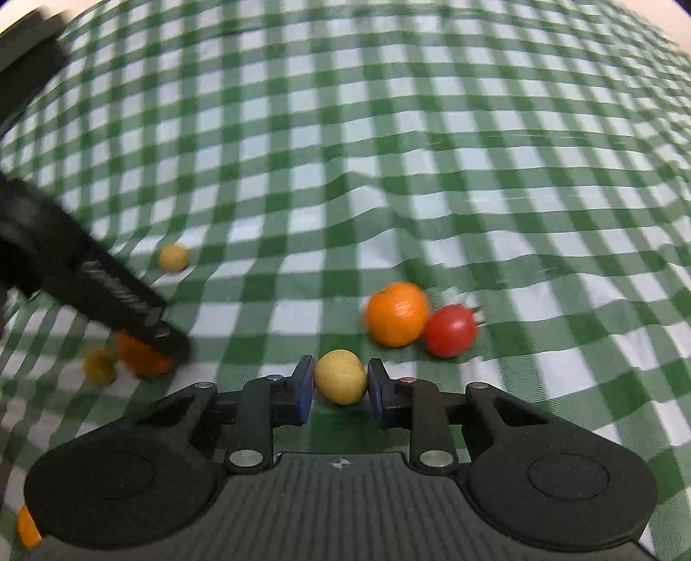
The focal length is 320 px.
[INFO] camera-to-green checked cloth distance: 29.0 cm
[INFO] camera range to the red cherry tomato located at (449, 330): 16.6 cm
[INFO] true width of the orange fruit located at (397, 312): 3.6 cm
